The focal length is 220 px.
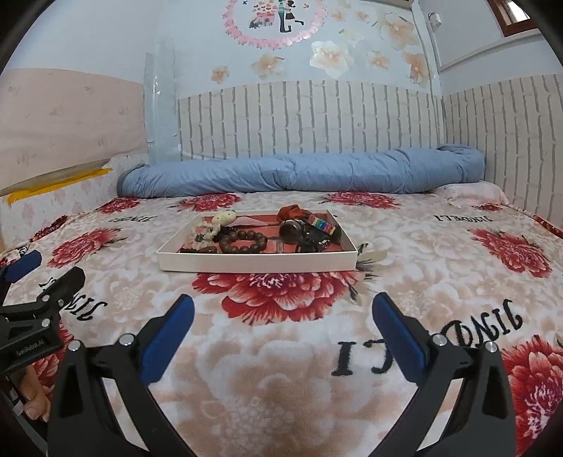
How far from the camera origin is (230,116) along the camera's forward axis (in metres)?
1.222

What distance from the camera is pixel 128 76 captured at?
869 mm

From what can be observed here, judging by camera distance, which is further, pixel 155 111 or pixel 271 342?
pixel 155 111

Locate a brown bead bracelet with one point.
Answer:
[244, 240]

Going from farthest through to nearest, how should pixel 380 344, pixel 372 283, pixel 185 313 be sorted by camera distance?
pixel 372 283, pixel 380 344, pixel 185 313

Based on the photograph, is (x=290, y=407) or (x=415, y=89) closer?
(x=290, y=407)

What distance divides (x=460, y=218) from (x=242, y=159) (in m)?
0.973

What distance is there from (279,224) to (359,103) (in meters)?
1.080

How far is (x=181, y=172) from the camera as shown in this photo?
960 millimetres

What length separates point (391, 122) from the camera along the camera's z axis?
1131 mm

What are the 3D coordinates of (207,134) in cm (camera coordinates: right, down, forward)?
(-49.3, -63.3, 127.6)

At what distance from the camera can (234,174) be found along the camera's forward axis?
921 mm

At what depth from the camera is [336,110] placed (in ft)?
3.778

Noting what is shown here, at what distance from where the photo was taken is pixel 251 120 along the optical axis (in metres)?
1.224

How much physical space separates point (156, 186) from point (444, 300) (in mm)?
1178

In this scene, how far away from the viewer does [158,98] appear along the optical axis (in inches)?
46.04

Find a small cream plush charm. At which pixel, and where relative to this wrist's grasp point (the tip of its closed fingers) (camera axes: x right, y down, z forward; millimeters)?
(223, 218), offset (-135, -64, 355)

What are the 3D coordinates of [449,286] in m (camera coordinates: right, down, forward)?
(0.251, 0.084, 0.247)

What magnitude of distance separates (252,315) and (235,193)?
29.51 inches

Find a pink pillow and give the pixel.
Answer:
[472,192]
